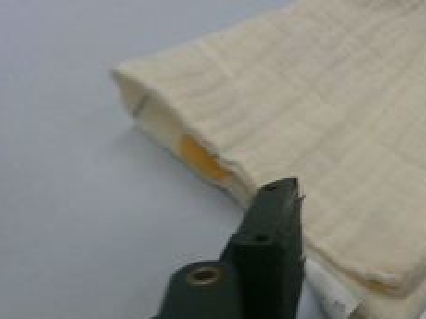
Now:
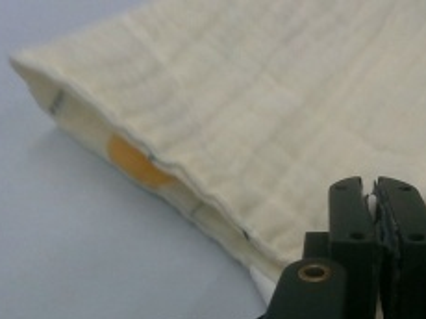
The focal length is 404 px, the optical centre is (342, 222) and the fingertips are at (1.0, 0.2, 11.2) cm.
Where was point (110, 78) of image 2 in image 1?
[187, 87]
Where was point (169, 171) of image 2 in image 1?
[228, 167]
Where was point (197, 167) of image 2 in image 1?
[251, 165]
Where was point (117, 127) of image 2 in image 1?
[190, 128]
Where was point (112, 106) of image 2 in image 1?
[187, 111]
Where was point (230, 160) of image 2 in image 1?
[279, 160]
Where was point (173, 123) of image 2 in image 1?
[233, 126]
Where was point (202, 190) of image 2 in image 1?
[254, 184]
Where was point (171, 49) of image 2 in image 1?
[236, 67]
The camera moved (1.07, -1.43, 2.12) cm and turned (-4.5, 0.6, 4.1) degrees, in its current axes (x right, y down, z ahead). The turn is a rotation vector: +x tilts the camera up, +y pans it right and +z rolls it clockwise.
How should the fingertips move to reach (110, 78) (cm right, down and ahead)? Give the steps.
Same point in image 1: (187, 87)
Lens distortion: small
Corrected for the turn = (187, 87) rotated by (4.5, -0.6, -4.1) degrees = (167, 62)
Disparity in x = 167 - 110 = 57 px
Pixels from centre = 167 - 342 = -175 px
Depth = (focal length * move right - pixels from centre * move ahead) / disparity = (404 * 1.07 - (-175) * 2.12) / 57 = (432.28 - (-371)) / 57 = 803.28 / 57 = 14.1 cm
Right of the camera = (x - centre x) * depth / focal length = (110 - 342) * 14.1 / 404 = -8.1 cm
Down from the camera = (y - centre y) * depth / focal length = (78 - 222) * 14.1 / 404 = -5.0 cm
From the fingertips = (right, down, depth) - fingertips = (-8.1, -5.0, 14.1) - (1.0, 0.2, 11.2) = (-9.1, -5.2, 2.9) cm
Between the fingers? no
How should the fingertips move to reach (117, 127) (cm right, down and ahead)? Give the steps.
Same point in image 1: (190, 128)
Lens distortion: small
Corrected for the turn = (190, 128) rotated by (4.5, -0.6, -4.1) degrees = (174, 105)
Disparity in x = 174 - 117 = 57 px
Pixels from centre = 174 - 342 = -168 px
Depth = (focal length * move right - pixels from centre * move ahead) / disparity = (404 * 1.07 - (-168) * 2.12) / 57 = (432.28 - (-356.16)) / 57 = 788.44 / 57 = 13.8 cm
Right of the camera = (x - centre x) * depth / focal length = (117 - 342) * 13.8 / 404 = -7.7 cm
Down from the camera = (y - centre y) * depth / focal length = (127 - 222) * 13.8 / 404 = -3.2 cm
From the fingertips = (right, down, depth) - fingertips = (-7.7, -3.2, 13.8) - (1.0, 0.2, 11.2) = (-8.7, -3.4, 2.6) cm
Between the fingers? no
